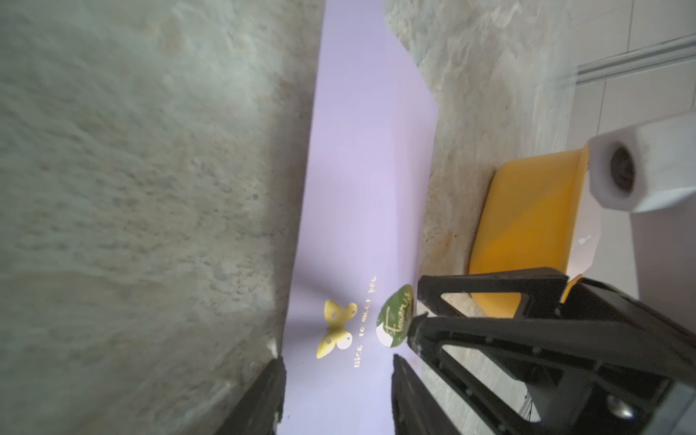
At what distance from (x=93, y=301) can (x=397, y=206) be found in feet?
0.375

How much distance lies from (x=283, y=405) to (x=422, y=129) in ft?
0.456

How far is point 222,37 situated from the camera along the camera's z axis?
0.225 ft

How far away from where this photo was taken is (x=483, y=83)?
7.56 inches

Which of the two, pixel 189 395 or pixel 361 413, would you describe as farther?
pixel 361 413

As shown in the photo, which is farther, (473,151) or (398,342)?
(473,151)

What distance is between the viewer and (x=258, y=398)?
70 mm

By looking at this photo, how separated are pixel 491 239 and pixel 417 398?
166 millimetres

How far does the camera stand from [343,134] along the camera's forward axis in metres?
0.096

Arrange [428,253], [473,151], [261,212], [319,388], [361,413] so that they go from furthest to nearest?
[473,151] → [428,253] → [361,413] → [319,388] → [261,212]

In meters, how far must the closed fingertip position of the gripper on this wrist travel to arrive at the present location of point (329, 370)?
0.018

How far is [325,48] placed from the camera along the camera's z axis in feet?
0.288

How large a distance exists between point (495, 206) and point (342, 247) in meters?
0.168

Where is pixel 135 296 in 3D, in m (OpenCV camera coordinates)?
(-0.052, 0.017, 0.062)

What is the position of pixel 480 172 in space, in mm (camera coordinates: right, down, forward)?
(119, -42, 205)

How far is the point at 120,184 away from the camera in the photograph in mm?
58

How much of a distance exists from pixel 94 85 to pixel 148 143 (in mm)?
14

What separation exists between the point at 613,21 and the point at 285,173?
2.251 ft

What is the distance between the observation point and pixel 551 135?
0.385 m

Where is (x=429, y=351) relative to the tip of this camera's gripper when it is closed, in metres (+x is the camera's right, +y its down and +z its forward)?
(0.047, 0.012, 0.034)

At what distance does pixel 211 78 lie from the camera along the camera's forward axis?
0.068m

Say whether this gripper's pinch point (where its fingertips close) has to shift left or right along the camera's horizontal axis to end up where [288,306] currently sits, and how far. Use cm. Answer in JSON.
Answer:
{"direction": "left", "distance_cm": 2.0}

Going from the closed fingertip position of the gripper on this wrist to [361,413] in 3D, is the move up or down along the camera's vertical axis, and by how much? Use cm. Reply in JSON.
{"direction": "down", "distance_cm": 4.3}

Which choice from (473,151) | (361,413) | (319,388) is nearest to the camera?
(319,388)

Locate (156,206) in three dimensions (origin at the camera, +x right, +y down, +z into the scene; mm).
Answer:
(-48, -5, 63)

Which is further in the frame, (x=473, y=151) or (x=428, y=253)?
(x=473, y=151)

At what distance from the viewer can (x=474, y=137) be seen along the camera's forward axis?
0.191 meters
